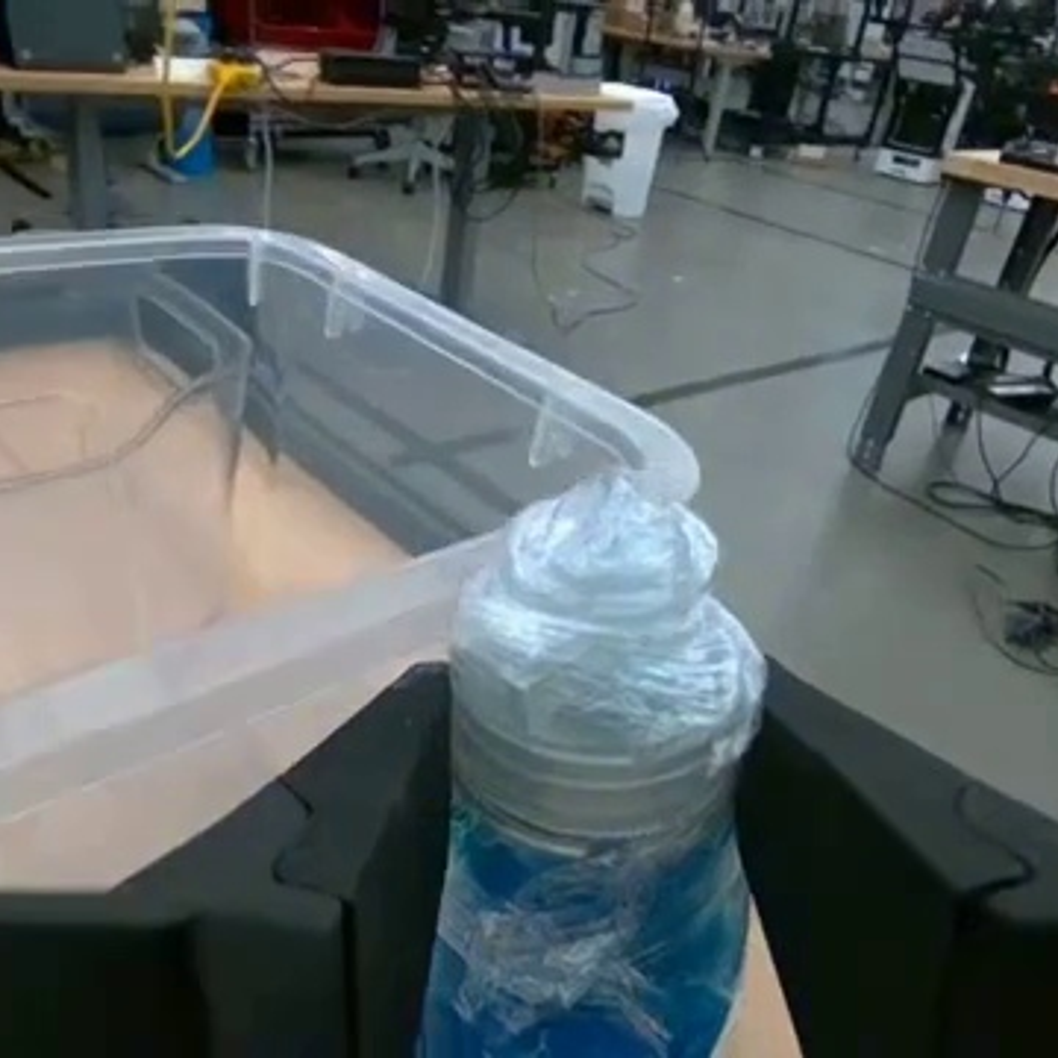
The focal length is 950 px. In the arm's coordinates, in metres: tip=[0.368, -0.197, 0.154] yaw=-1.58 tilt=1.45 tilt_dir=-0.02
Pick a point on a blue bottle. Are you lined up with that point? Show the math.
Blue bottle: at (601, 886)
Spot straight below the gripper: (577, 693)
Error right in the picture ≈ 0.002 m
Error up in the picture ≈ -0.021 m
Picture right, in the arm's axes = (cos(yaw), sin(yaw)) = (cos(-1.58), sin(-1.58)) = (-0.009, -1.000)
Picture up, in the arm's axes = (-sin(yaw), cos(yaw)) = (1.000, -0.009)
Move = error right × picture right + error up × picture up = 0.002 × (-0.009, -1.000) + (-0.021) × (1.000, -0.009) = (-0.021, -0.002) m
New position = tip + move = (0.368, -0.197) + (-0.021, -0.002) = (0.347, -0.199) m
Length of the move = √((-0.021)² + (-0.002)²) = 0.021 m
Lined up (within 0.02 m)? 0.021 ≥ 0.02, so no
